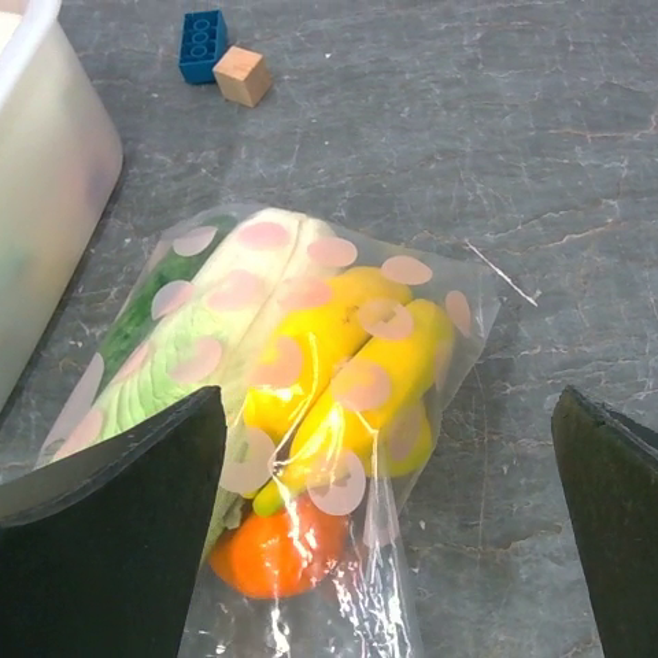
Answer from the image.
In image terms, the vertical direction the cucumber located at (177,267) must move to reach the orange pepper located at (274,555) is down.
In order to be centred horizontally, the cucumber located at (177,267) would have to be shifted to the right.
